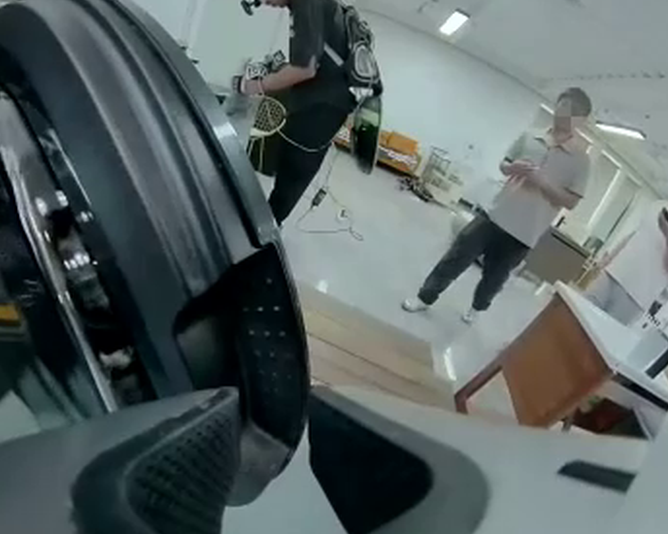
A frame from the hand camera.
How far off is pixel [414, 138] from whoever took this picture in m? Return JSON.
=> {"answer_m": 5.30}
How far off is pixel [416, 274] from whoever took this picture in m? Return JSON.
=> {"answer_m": 2.37}
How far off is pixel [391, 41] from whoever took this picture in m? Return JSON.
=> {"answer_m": 4.46}
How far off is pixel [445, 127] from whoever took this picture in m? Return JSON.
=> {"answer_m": 5.09}
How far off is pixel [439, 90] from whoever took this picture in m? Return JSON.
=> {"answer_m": 4.78}
